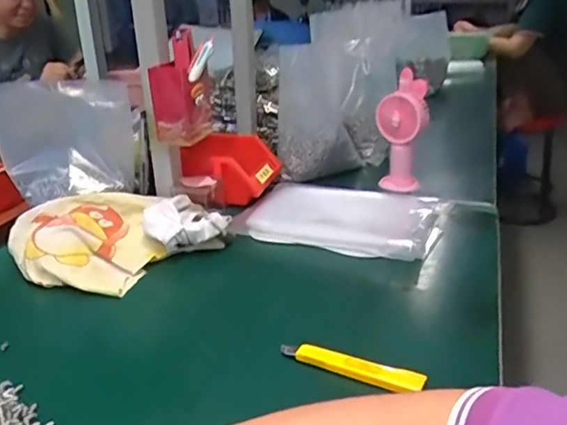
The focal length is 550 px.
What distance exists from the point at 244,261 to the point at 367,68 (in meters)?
0.51

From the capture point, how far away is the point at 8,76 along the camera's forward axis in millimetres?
1740

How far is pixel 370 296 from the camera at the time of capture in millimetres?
701

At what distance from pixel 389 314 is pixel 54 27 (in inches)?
59.62

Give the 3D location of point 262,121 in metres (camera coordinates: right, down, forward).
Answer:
(-0.042, -0.182, 1.111)

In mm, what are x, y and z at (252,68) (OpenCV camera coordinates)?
(-61, -280, 1069)

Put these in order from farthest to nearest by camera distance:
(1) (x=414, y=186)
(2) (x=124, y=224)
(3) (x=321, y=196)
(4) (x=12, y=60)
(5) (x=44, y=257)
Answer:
(4) (x=12, y=60) → (1) (x=414, y=186) → (3) (x=321, y=196) → (2) (x=124, y=224) → (5) (x=44, y=257)

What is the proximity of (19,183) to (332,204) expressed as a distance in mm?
438

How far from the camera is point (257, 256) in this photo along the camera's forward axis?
0.74 metres

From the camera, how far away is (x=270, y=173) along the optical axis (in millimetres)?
881

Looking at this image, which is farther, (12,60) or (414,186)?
(12,60)

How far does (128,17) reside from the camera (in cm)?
71.2

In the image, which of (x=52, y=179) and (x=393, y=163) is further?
(x=393, y=163)

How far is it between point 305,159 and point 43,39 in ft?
4.03

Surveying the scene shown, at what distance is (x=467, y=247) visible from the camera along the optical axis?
70.2 cm

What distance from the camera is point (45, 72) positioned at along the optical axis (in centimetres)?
150.3

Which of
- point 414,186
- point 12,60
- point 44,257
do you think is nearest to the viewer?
point 44,257

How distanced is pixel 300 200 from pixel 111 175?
266 millimetres

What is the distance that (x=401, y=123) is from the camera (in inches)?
33.89

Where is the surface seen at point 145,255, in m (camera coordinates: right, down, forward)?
(-0.169, 0.052, 0.671)

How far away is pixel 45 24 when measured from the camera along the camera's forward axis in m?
1.70

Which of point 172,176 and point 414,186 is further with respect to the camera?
point 414,186

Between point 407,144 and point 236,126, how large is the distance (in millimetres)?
392
